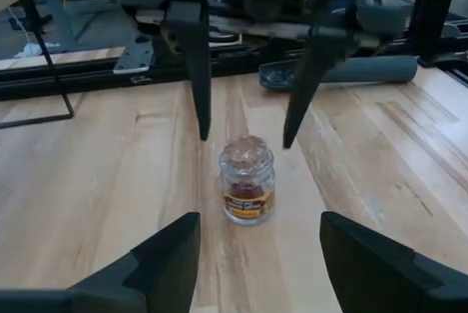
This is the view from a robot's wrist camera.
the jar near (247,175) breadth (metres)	0.038
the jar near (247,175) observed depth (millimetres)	225
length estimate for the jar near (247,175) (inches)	2.7
